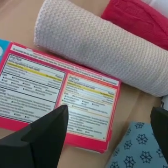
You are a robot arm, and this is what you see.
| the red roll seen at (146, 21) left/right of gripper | right |
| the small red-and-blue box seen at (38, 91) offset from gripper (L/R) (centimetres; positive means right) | -6 |
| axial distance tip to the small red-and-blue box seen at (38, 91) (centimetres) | 3 |
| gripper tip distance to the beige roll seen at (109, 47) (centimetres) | 6 |
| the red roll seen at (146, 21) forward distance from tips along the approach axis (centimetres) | 10 |
